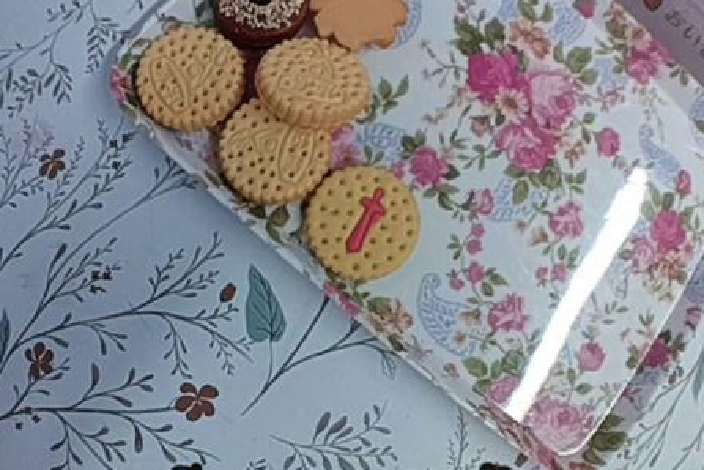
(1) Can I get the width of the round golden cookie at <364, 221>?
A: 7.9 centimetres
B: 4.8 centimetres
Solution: B
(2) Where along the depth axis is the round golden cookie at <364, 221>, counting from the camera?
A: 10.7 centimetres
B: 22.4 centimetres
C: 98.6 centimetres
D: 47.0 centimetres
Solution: B
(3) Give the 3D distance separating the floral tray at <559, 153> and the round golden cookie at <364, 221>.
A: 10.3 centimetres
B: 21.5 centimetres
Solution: A
